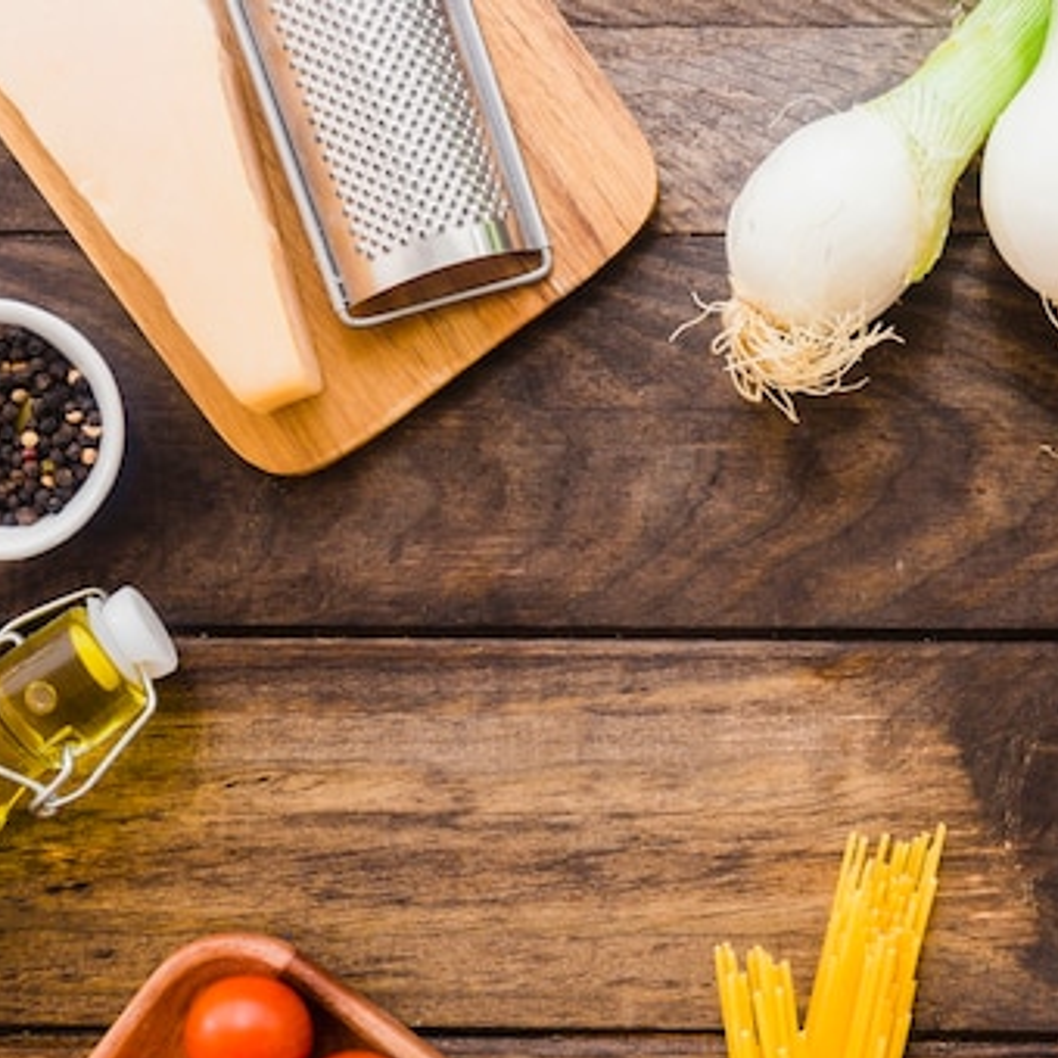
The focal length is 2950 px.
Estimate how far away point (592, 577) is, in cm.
74.6
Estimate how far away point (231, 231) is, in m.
0.712
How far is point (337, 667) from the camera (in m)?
0.746
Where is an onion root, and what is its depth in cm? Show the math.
Location: (791, 353)
Endpoints: (711, 350), (900, 340)
Size in pixels = √((900 - 711)² + (350 - 340)²) = 189 px
True size ≈ 4.6 cm
Distance from the camera = focal length · true size / size in pixels = 2950 · 4.6 / 189 = 71.8 cm
